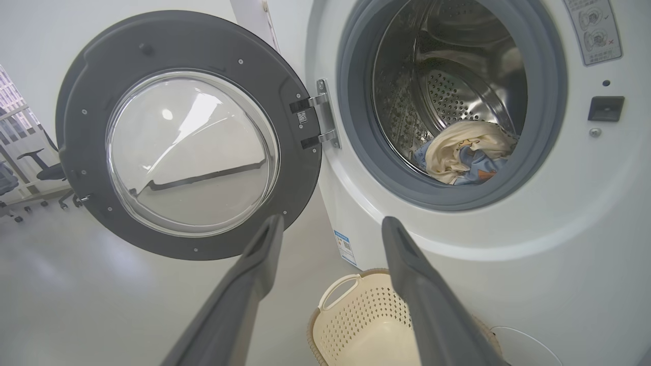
Can you see the basket? Return a boolean.

True

From the camera's viewpoint, is the steel drum at column 457, row 66 closer in than the surface at column 167, row 251? Return a boolean. Don't guess: give absent if it isn't shown.

False

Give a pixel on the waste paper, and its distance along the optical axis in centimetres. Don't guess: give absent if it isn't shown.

absent

For this image, determine the depth of the surface at column 209, row 169. Round it.

46 centimetres.

In three-dimensional space, how far apart are the surface at column 308, row 233 and the surface at column 241, row 66? Round it.

68 centimetres.

